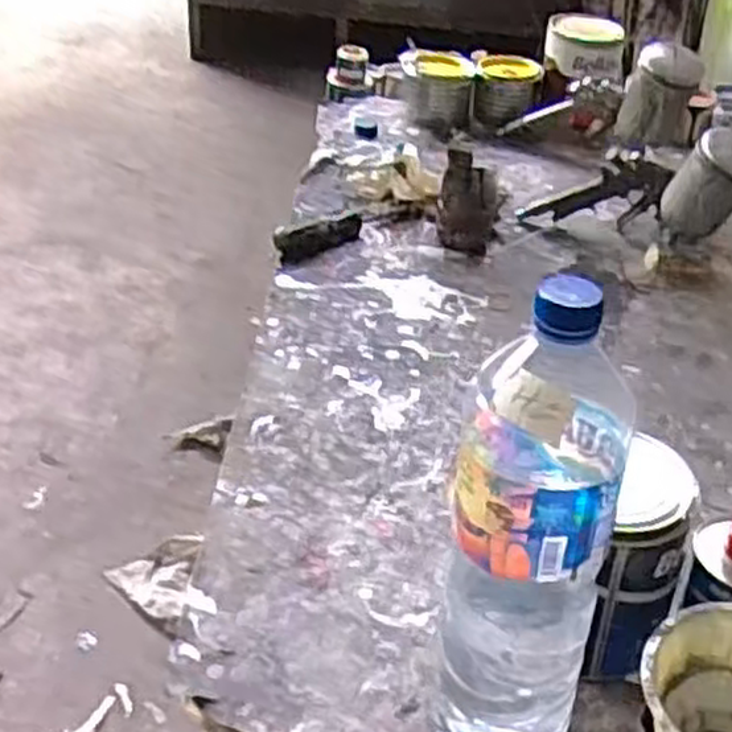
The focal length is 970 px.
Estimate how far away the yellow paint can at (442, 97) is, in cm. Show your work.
Endpoints: (438, 51), (438, 133)
True size ~ 11.7 cm
Apparent size = 133 - 51 = 82 px
Depth = focal length * true size / apparent size = 970 * 11.7 / 82 = 138.4 cm
